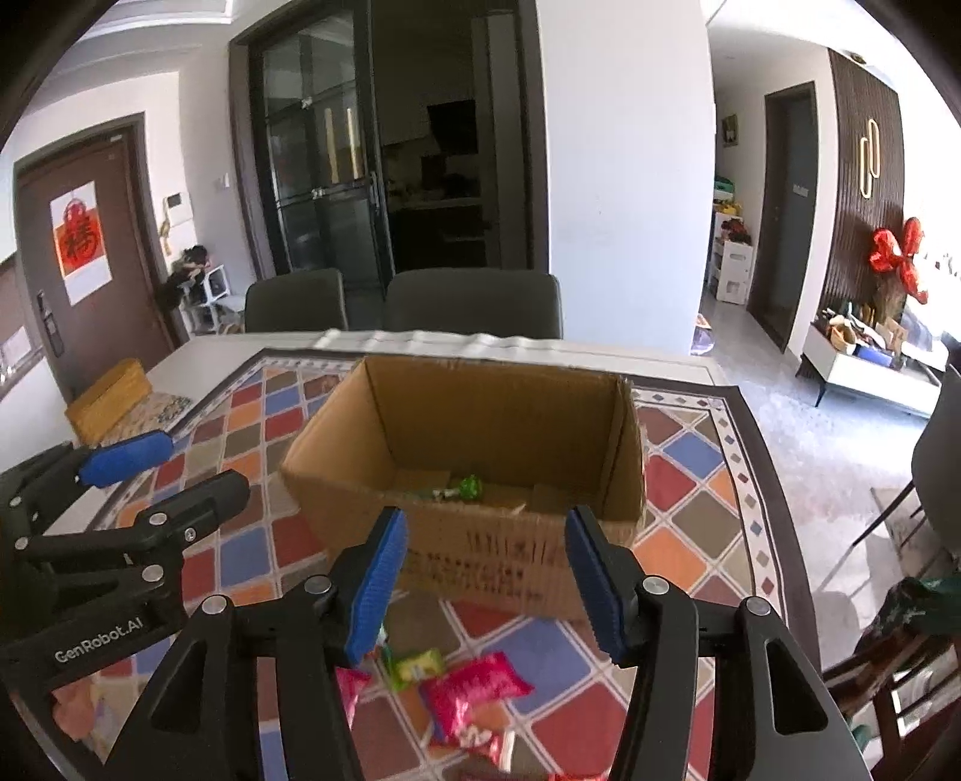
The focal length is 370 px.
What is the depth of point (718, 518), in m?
0.324
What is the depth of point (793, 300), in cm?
195.9
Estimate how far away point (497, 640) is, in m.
0.256
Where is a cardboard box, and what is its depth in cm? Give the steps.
Location: (548, 437)
Endpoints: (450, 598), (477, 361)
Size in pixels = √((477 − 450)² + (598 − 361)²) = 239 px
Real size ≈ 19.2 cm
Distance from the camera = focal length × real size / size in pixels = 370 × 19.2 / 239 = 29.7 cm
